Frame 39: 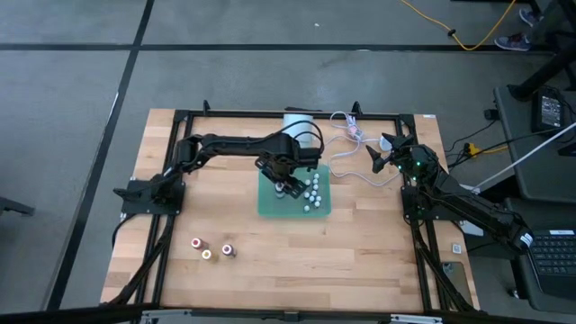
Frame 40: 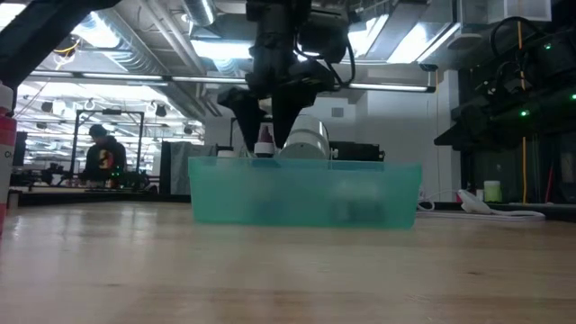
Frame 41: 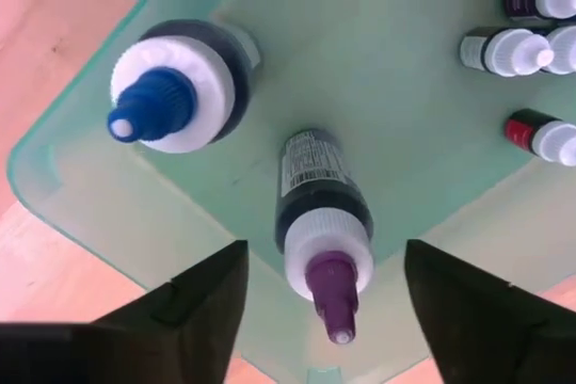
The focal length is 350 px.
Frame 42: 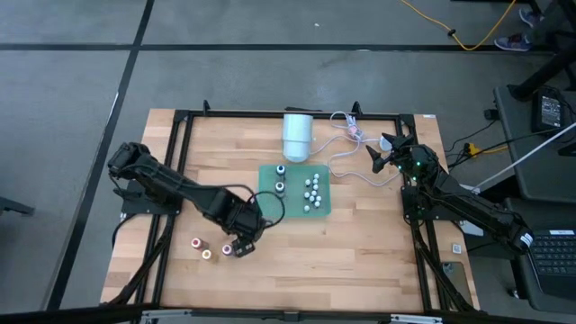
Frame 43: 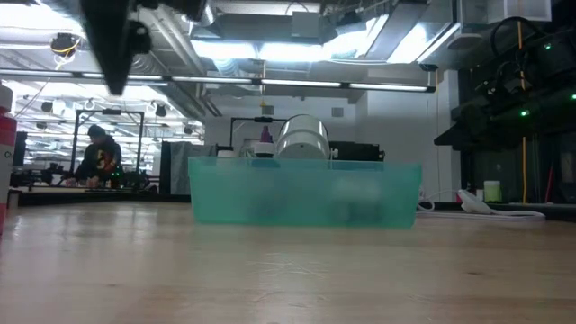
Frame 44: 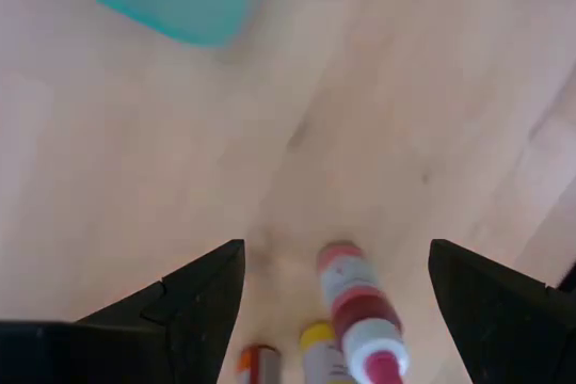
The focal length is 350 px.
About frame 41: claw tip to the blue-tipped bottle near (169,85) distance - 7 centimetres.
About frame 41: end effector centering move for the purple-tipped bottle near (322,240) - Left: 0 centimetres and up: 1 centimetre.
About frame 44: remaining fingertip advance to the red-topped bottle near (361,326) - 4 centimetres.
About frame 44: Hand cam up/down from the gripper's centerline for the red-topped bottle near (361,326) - Down.
